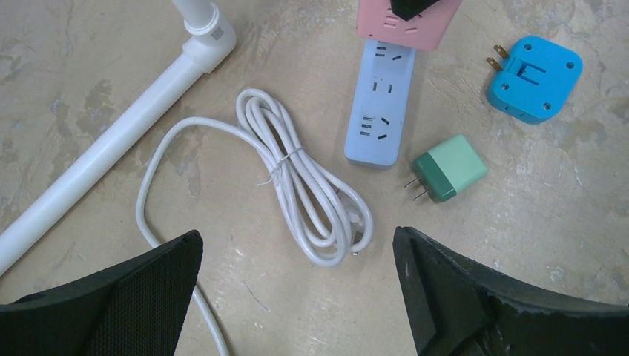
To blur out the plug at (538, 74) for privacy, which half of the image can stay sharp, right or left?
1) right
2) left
2) left
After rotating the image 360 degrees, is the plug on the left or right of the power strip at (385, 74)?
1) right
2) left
1) right
